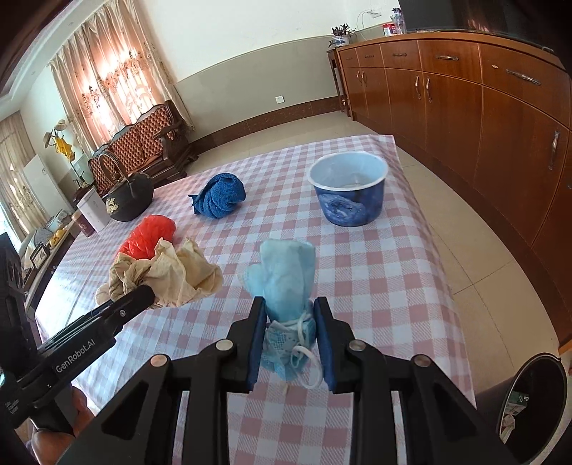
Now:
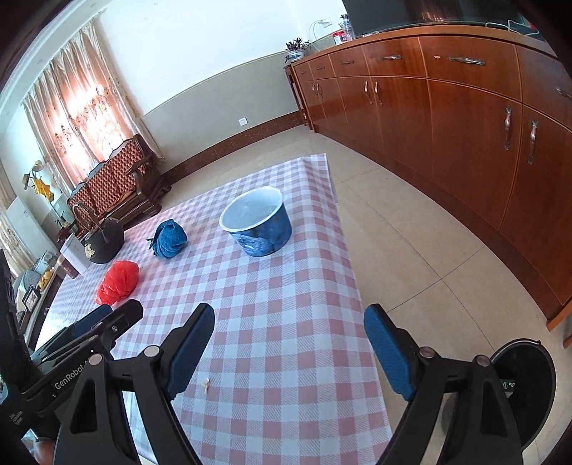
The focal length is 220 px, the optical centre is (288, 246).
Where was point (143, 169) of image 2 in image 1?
[172, 136]
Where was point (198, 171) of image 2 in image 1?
[228, 143]
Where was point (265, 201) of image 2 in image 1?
[353, 167]
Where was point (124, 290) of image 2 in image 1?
[155, 251]
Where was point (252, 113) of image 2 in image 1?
[290, 93]
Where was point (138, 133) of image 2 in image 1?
[169, 99]
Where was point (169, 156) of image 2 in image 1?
[199, 126]
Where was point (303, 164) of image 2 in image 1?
[373, 141]
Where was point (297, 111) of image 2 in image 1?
[336, 96]
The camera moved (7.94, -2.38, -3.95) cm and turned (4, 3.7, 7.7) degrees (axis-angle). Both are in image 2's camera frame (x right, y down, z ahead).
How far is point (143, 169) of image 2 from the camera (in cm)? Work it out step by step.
Same point in image 1: (172, 136)
Lens distortion: too large to triangulate
Depth by eye ≈ 197.9 cm
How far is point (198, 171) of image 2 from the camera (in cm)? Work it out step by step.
Same point in image 1: (228, 143)
Lens distortion: too large to triangulate
Depth by eye ≈ 240.0 cm
